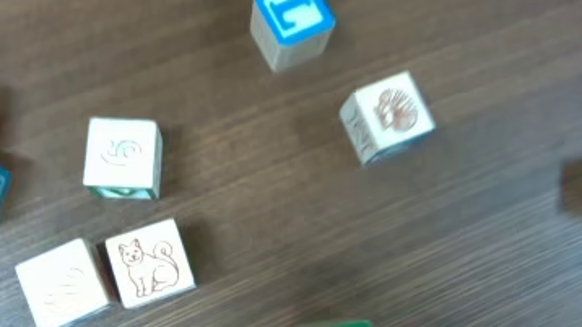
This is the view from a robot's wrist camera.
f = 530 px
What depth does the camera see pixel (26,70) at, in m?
roughly 0.262 meters
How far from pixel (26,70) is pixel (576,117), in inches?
roughly 11.5 inches
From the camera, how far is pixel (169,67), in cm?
roughly 27.2 centimeters
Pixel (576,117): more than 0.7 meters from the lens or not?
no
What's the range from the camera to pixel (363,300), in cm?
roughly 25.5 centimeters
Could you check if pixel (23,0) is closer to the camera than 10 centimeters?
no
